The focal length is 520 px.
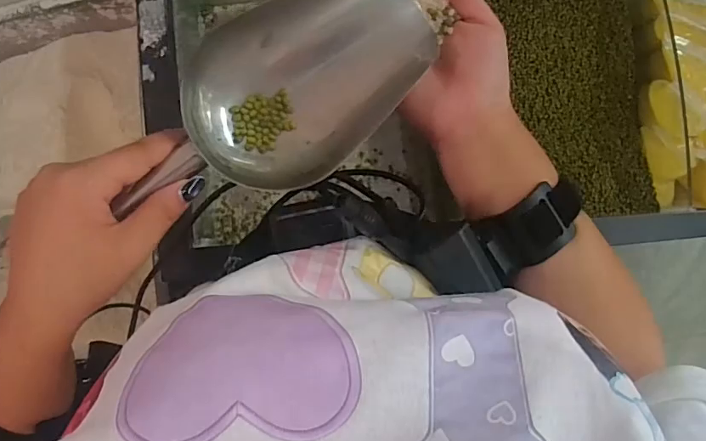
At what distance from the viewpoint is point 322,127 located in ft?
1.00

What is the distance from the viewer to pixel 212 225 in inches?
25.16

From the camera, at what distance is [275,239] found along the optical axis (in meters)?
0.33

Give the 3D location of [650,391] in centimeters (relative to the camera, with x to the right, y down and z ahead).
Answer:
(16.2, 8.2, 23.3)

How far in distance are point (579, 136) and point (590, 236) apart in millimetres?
380

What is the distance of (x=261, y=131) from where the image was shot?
0.30 metres

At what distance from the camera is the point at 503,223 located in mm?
288

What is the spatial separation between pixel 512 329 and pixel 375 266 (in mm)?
110

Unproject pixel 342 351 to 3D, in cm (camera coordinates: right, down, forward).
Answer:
(-0.3, 4.3, 17.0)

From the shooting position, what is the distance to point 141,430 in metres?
0.15

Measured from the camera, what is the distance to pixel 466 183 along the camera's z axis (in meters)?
0.29

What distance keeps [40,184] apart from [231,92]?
11.5 cm

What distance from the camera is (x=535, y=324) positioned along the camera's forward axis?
0.18 m

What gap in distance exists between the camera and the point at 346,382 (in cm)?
16.4

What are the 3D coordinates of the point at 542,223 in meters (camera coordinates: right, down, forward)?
(0.106, 0.000, 0.277)
